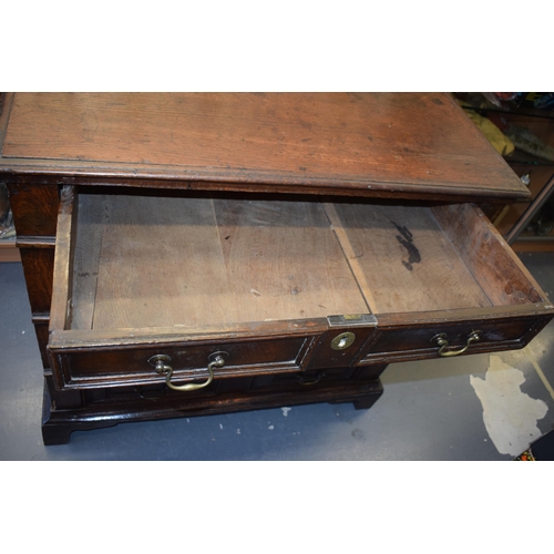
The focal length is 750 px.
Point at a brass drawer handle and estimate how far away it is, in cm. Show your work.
Pixel: (190, 387)
Edge pixels: (156, 370), (224, 365)
Span in the image = √((224 - 156)² + (370 - 365)²) = 68 px
True span ≈ 10.5 cm
Distance = focal length · true span / span in the image = 750 · 10.5 / 68 = 115.8 cm
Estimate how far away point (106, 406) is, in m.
1.51
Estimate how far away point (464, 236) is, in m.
1.48
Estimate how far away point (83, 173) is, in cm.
118.6
